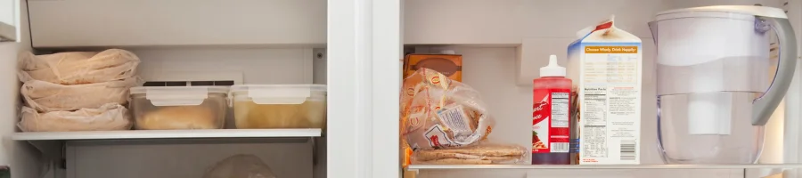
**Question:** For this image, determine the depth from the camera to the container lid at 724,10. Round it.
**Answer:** About 6 feet.

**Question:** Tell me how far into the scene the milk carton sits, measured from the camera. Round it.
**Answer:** About 5 feet.

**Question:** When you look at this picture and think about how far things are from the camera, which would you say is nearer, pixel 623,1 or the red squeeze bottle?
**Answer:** The red squeeze bottle.

